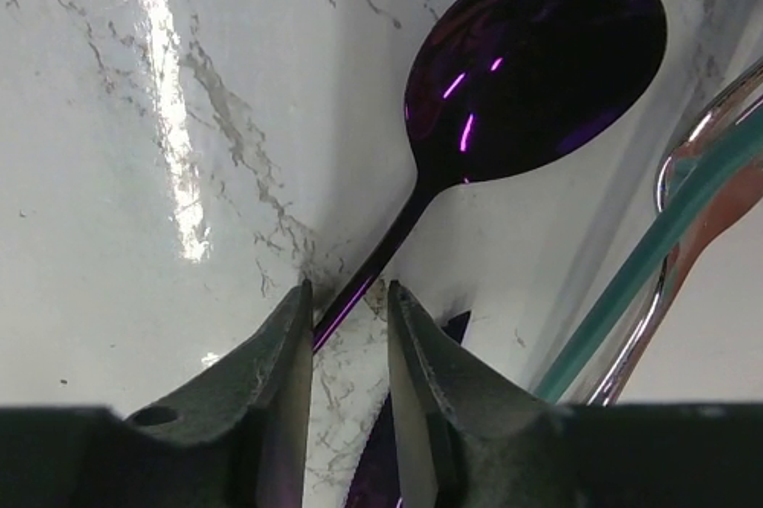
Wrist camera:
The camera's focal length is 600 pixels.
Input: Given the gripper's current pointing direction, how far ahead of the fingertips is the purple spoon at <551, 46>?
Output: 0.6in
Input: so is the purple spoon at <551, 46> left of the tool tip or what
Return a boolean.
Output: false
